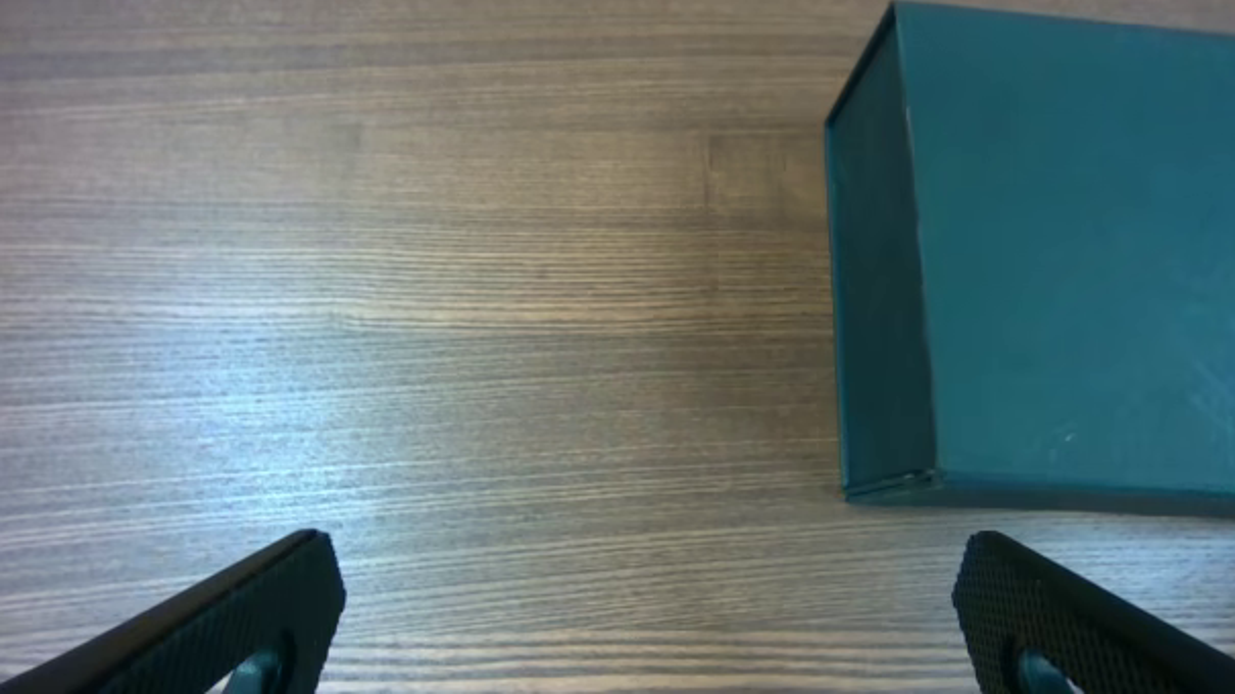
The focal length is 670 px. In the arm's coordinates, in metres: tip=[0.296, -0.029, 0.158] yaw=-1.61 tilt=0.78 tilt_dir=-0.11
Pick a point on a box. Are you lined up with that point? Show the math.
Box: pixel (1068, 154)
Going straight down, the gripper lands at: (615, 555)
Offset right in the picture ~ 0.155 m
Offset up in the picture ~ 0.137 m
Picture right, in the arm's axes = (cos(yaw), sin(yaw)) = (cos(-1.61), sin(-1.61)) = (-0.039, -0.999)
Picture up, in the arm's axes = (-sin(yaw), cos(yaw)) = (0.999, -0.039)
Move = offset right * picture right + offset up * picture up = 0.155 * (-0.039, -0.999) + 0.137 * (0.999, -0.039) = (0.131, -0.160) m
Goal = tip + move = (0.296, -0.029) + (0.131, -0.160) = (0.427, -0.189) m
Length of the move = sqrt(0.131**2 + (-0.160)**2) = 0.207 m
Lined up (within 0.02 m)? 0.207 >= 0.02, so no
